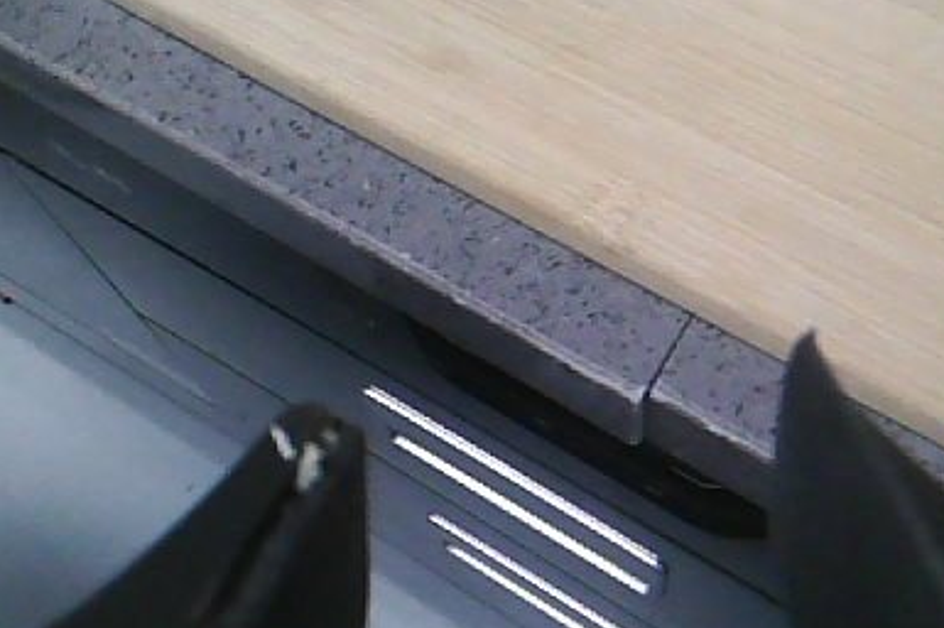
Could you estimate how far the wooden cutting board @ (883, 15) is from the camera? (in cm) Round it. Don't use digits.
thirty-five centimetres
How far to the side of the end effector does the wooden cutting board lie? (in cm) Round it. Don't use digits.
nine centimetres right
